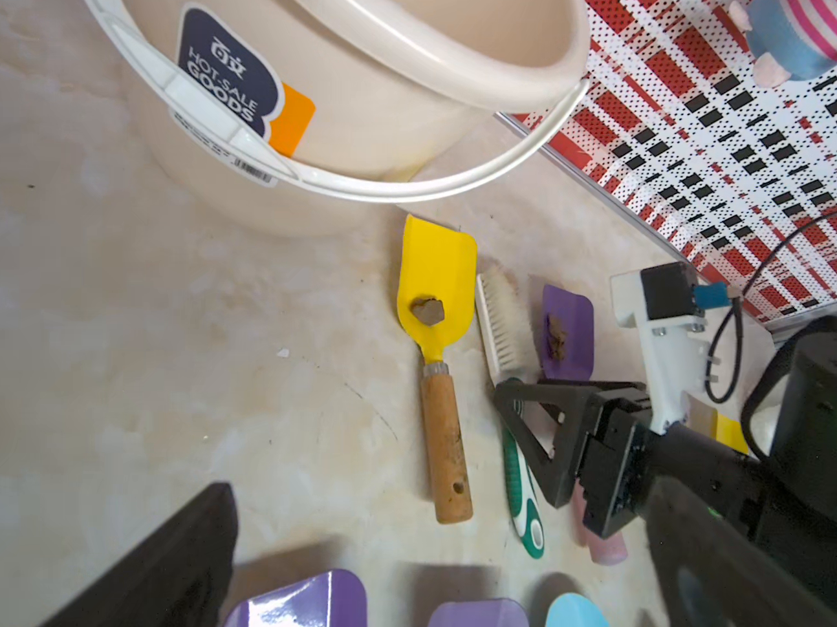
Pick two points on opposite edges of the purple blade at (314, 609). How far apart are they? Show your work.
True size ≈ 6.0 cm
Edge pixels: (234, 609), (367, 609)
Apparent size = 367 − 234 = 133 px
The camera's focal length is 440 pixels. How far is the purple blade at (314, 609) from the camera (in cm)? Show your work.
Depth = focal length × true size ÷ apparent size = 440 × 6.0 ÷ 133 = 19.8 cm
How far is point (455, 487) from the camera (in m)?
0.259
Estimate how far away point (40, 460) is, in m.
0.179
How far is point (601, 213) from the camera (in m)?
0.558
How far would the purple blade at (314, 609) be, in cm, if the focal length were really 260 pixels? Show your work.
Depth = focal length × true size ÷ apparent size = 260 × 6.0 ÷ 133 = 11.7 cm
